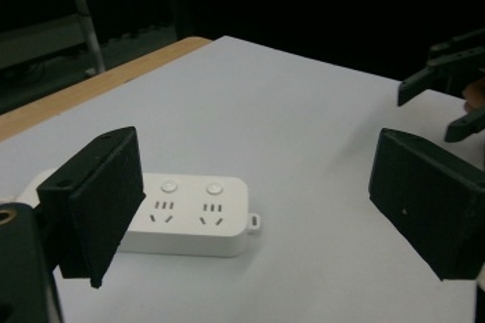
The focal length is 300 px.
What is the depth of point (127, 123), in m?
0.40
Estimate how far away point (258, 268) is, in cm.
25.1
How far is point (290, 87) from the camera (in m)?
0.48
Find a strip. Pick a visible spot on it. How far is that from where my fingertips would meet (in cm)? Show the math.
Where the fingertips would meet: at (261, 163), depth: about 11.2 cm
Strip: at (198, 213), depth: about 25.5 cm
Ahead = object depth - fingertip depth = 25.5 - 11.2 = 14.3 cm
Right of the fingertips: about -4.1 cm
Down from the fingertips: about 4.5 cm
Total distance = sqrt(ahead^2 + right^2 + down^2) = sqrt(14.3^2 + (-4.1)^2 + 4.5^2) = 15.5 cm
